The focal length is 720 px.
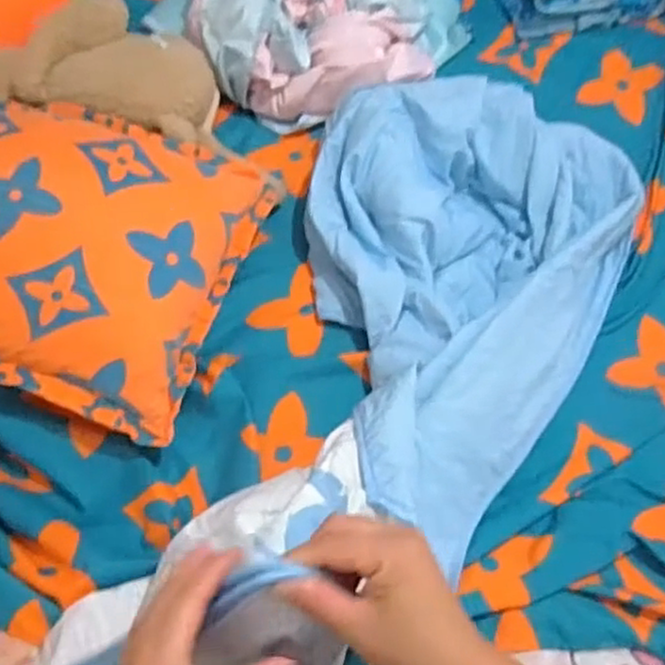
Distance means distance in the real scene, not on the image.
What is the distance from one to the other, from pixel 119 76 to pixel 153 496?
2.004ft

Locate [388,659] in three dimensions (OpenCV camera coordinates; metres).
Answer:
(0.030, 0.174, 0.366)

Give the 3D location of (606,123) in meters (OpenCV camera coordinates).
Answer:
(0.493, -0.369, 1.332)

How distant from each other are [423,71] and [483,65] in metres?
0.176

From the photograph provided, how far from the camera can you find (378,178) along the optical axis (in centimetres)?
113.1

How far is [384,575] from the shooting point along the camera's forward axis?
0.363 m

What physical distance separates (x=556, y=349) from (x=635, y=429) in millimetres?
165

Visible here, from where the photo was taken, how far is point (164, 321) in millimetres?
934

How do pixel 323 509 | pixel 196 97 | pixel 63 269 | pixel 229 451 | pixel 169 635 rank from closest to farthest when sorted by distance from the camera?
pixel 169 635 < pixel 323 509 < pixel 63 269 < pixel 229 451 < pixel 196 97

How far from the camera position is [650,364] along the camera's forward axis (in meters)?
1.089

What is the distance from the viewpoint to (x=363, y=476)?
84.3cm

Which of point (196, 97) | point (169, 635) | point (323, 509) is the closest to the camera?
point (169, 635)

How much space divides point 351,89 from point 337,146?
147mm

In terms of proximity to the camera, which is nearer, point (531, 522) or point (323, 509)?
point (323, 509)

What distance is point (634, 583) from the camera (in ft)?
2.917

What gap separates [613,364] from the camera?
1.079 meters

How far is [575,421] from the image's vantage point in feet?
3.346

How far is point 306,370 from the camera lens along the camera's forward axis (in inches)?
41.93

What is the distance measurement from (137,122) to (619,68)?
0.886 metres

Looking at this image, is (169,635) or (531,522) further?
(531,522)

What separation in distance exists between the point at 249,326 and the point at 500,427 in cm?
40.3

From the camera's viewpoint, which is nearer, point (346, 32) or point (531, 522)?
point (531, 522)

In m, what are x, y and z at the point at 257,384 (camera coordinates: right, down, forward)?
(-0.108, 0.079, 1.034)
